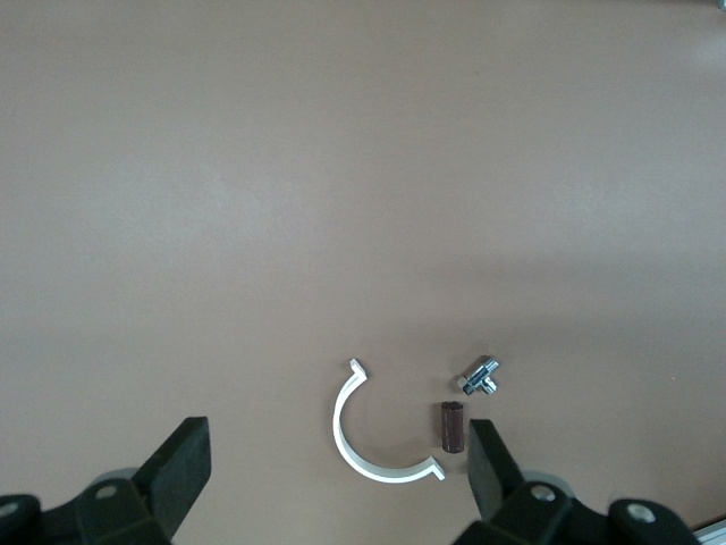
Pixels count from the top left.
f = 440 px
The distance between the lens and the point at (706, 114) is 56.1 centimetres.
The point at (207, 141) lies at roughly 56.4 centimetres from the camera.
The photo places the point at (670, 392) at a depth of 59.8 centimetres.
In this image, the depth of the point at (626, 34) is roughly 55.2 centimetres.
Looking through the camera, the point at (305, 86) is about 55.8 centimetres away.
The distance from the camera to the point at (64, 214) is 57.3 centimetres.
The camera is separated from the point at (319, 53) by 55.4 centimetres.
